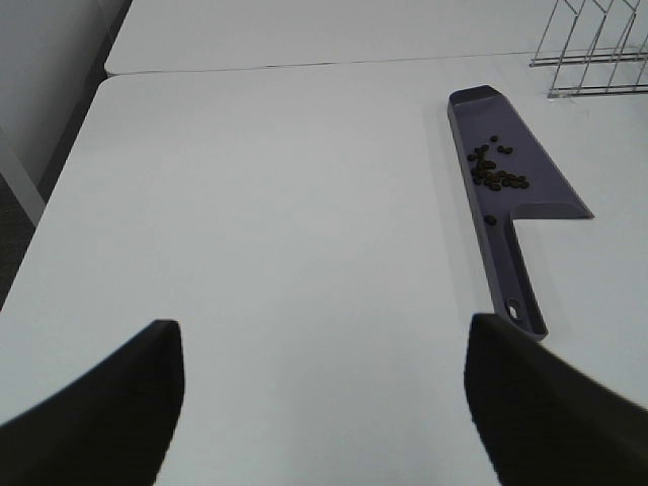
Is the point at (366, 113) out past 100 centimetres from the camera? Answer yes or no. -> no
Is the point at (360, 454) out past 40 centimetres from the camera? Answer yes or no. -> no
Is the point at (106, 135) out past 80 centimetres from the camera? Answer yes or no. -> no
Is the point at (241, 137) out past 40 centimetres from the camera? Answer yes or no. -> yes
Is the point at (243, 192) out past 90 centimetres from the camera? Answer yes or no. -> no
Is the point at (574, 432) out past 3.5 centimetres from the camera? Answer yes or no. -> yes
